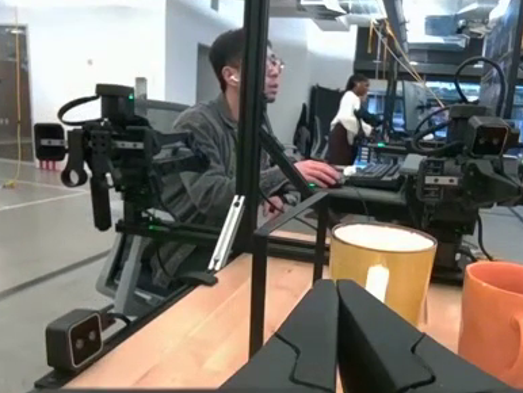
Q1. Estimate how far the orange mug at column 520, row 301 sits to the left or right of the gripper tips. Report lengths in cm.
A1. 15.9 centimeters right

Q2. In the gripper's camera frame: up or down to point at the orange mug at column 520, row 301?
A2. down

